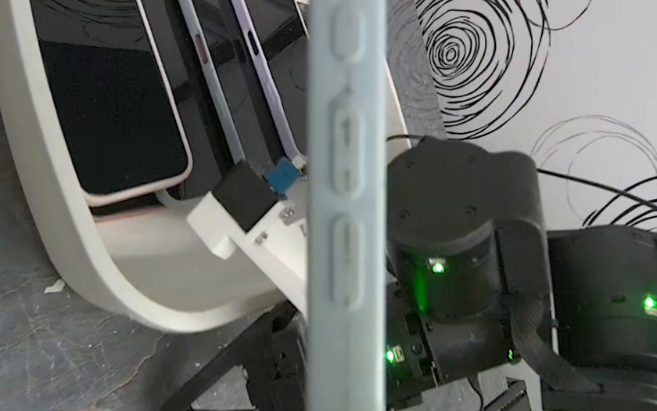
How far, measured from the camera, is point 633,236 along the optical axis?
9.97 inches

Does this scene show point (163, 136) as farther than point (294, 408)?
Yes

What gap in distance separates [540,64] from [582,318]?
2.189 feet

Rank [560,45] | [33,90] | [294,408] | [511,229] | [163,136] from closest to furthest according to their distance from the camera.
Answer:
[511,229] < [33,90] < [294,408] < [163,136] < [560,45]

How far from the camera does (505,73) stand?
0.847 m

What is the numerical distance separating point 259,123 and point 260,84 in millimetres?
36

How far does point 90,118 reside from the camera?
29.7cm

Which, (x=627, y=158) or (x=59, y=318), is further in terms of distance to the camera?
(x=627, y=158)

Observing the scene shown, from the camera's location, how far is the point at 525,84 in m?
0.829

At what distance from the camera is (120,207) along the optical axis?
322mm

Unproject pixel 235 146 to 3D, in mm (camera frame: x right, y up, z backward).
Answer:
(-67, 41, -382)

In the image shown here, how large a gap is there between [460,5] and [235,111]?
0.650 metres

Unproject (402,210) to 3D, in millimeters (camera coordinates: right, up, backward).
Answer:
(31, -1, -217)

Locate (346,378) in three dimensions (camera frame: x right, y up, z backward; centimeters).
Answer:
(0.2, -2.0, -6.8)

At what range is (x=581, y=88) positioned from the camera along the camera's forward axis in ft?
2.553

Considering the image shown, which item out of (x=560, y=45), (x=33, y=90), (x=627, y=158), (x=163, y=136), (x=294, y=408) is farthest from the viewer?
(x=560, y=45)

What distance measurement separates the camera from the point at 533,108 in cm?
82.0

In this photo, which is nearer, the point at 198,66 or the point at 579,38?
the point at 198,66

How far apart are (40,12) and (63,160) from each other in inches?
4.41

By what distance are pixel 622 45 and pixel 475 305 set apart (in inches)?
27.15

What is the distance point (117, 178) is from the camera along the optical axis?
30.1 cm

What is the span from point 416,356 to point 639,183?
0.619 meters

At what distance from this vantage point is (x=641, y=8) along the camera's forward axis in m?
0.733
